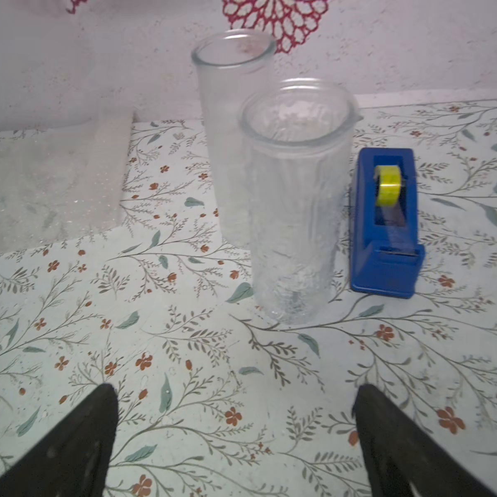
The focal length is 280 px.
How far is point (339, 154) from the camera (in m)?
0.15
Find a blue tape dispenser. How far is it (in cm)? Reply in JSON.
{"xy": [387, 252], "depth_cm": 25.2}
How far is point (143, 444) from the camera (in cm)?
24.8
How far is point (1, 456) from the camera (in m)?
0.26
